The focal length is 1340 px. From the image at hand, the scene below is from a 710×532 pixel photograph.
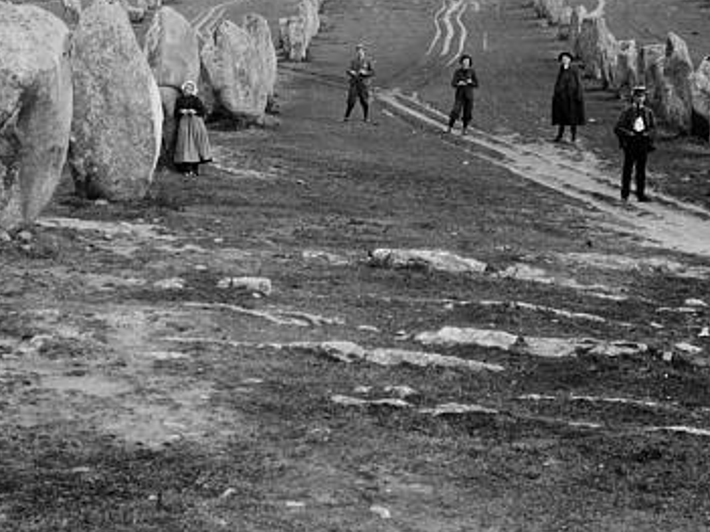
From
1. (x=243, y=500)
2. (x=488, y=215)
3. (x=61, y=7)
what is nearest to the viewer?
(x=243, y=500)

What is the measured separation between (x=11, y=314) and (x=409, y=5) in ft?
211

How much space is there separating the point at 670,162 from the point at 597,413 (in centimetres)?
1707

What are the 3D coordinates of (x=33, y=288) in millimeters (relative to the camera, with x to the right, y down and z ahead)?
(-3206, 222, 13320)

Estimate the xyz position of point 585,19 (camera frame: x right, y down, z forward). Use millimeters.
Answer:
(7329, -7840, 43168)

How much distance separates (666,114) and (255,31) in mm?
9627

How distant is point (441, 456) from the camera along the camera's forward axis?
31.2 feet

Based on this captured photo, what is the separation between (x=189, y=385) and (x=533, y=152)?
19064 mm

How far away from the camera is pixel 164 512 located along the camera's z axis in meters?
8.17

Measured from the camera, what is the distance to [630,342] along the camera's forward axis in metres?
13.1

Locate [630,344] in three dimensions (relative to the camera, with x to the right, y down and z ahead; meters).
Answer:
(2.64, 0.76, 12.92)

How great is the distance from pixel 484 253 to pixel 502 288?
1933mm

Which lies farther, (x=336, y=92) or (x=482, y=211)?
(x=336, y=92)

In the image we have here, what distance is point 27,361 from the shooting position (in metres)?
11.0

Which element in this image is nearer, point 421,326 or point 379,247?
point 421,326

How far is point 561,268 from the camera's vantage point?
54.8 ft

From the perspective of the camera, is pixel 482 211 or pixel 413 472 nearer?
pixel 413 472

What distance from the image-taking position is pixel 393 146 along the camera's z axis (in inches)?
1137

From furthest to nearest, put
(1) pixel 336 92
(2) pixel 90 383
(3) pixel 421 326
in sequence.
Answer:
1. (1) pixel 336 92
2. (3) pixel 421 326
3. (2) pixel 90 383

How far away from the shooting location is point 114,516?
8.07 m

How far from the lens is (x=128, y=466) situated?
29.4 ft

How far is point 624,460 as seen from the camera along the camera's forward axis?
9.59 meters

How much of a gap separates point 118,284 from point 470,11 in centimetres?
5784
